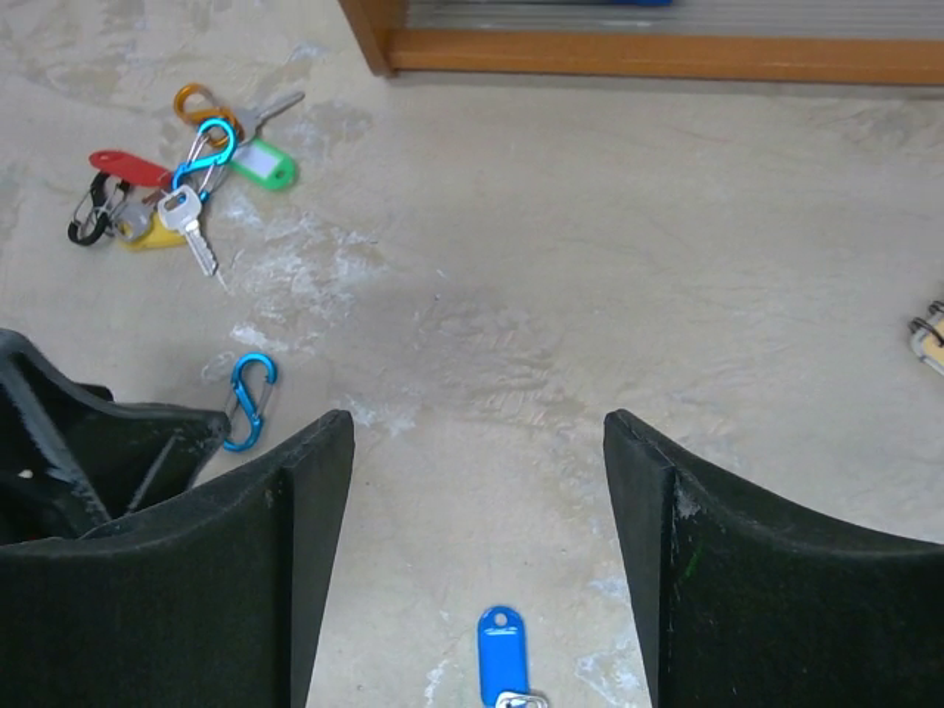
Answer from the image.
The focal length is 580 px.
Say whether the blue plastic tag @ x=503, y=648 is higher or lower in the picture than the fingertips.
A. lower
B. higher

A.

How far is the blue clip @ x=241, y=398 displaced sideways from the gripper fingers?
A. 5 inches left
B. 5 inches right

A.

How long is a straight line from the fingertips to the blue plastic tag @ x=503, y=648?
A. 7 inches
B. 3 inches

A.

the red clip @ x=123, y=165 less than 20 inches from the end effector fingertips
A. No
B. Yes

B.

